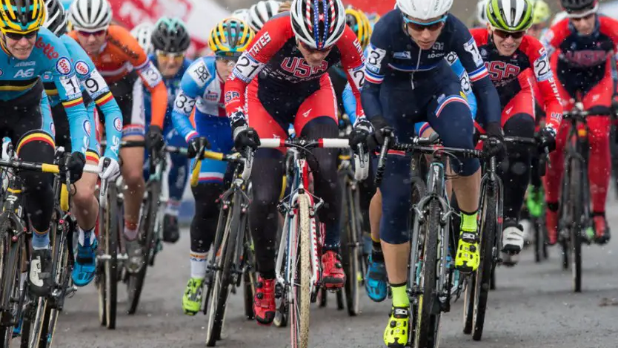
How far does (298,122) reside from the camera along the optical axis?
18405 millimetres

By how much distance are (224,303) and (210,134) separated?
11.3 feet

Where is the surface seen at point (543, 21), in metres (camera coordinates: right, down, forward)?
(2.48, -1.61, 29.97)

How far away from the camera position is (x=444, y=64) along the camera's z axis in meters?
17.3

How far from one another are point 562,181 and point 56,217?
25.0ft

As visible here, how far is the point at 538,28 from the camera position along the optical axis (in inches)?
1142

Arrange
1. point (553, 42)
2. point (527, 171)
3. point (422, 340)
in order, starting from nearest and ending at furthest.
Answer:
point (422, 340), point (527, 171), point (553, 42)

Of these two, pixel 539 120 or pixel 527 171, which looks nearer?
pixel 527 171

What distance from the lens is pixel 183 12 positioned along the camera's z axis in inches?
1534

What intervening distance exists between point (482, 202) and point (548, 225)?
7.06 meters

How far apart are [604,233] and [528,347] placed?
6553mm

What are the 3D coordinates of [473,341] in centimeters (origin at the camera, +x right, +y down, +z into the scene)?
(104, 106, 1786)

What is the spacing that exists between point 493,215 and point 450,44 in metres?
1.30

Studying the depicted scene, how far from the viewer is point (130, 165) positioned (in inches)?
903

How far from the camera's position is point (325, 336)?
1900cm

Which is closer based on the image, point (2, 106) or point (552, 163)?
point (2, 106)

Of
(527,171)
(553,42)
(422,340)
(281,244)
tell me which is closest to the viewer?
(422,340)

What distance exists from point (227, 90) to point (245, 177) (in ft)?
2.14

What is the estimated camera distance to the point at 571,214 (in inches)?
900

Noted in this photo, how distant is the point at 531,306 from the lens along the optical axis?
21.4 metres

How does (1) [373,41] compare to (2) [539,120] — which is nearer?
(1) [373,41]

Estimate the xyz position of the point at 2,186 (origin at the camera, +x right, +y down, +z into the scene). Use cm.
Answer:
(-196, 8, 1807)

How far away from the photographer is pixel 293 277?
1602cm
